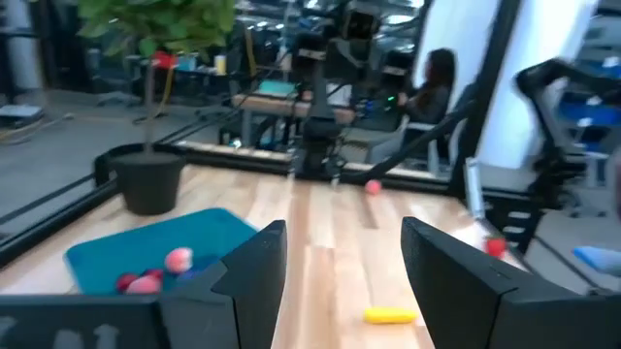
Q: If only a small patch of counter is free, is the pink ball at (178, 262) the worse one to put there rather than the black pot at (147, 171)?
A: no
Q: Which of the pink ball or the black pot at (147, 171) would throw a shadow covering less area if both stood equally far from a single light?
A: the pink ball
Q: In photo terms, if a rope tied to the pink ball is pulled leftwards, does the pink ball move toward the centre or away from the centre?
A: away from the centre
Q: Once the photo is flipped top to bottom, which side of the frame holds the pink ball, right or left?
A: left
